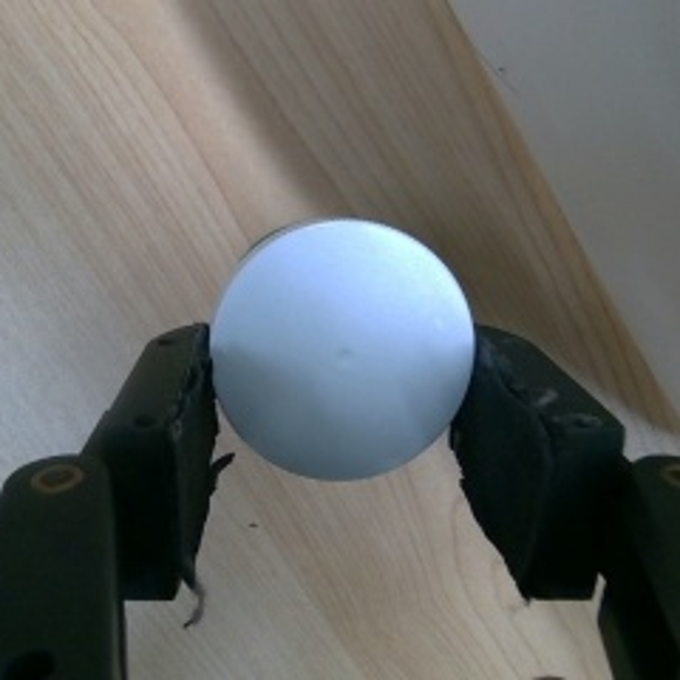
grip width for the white ball:
0.038 metres
